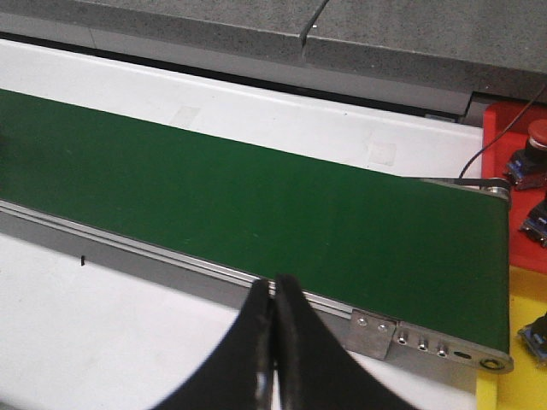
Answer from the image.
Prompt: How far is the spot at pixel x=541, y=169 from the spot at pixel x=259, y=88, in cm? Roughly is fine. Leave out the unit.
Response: 38

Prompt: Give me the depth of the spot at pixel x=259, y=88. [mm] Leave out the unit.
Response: 638

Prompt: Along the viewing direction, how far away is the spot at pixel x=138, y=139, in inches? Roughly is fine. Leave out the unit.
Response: 18

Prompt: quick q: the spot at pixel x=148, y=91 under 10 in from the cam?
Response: no

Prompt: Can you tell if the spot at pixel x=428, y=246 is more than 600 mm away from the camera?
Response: no

